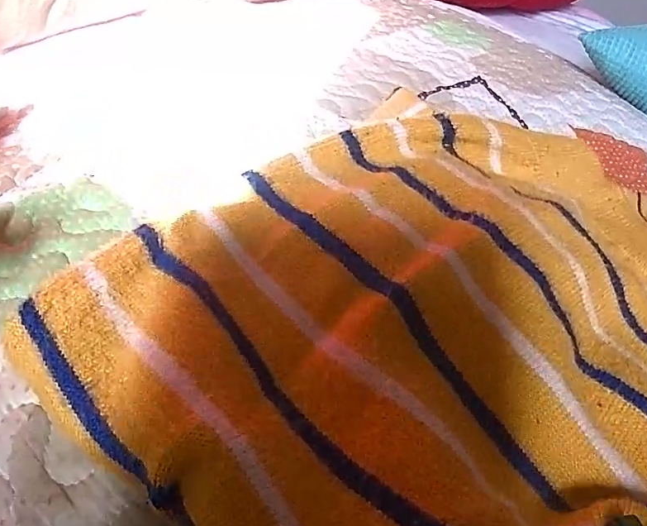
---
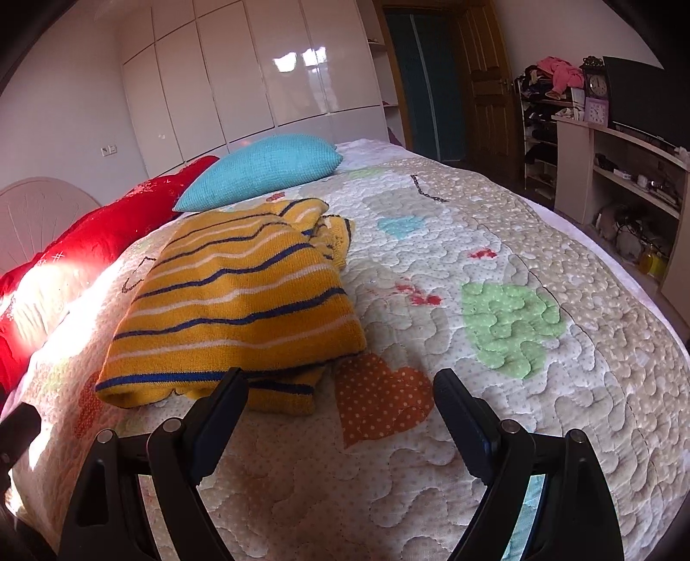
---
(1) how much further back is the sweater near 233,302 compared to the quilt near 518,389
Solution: 5.2 centimeters.
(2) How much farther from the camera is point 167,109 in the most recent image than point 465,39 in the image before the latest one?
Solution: 98.9 centimeters.
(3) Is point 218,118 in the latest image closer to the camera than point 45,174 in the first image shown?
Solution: No.
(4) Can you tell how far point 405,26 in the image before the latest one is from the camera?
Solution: 42.9 centimeters.
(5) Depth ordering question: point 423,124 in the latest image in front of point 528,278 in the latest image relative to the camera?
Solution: No.
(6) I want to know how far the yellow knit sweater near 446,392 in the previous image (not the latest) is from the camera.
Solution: 11.0 centimeters.
